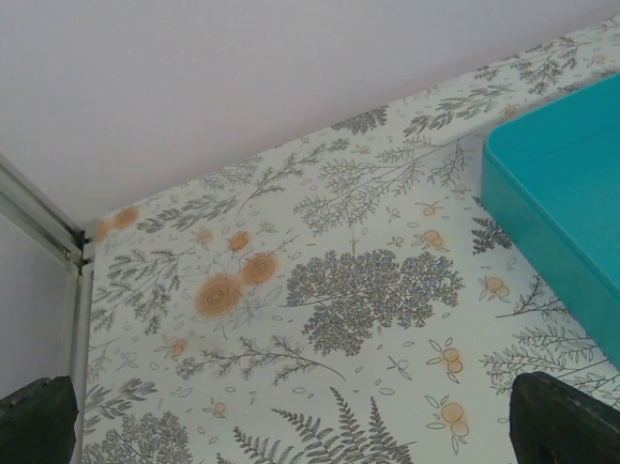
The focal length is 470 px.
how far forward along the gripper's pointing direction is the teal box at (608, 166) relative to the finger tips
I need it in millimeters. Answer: 264 millimeters
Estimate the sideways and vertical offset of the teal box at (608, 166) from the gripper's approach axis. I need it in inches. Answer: 9.4 inches to the right, 1.1 inches down
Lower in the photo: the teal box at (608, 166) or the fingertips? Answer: the fingertips
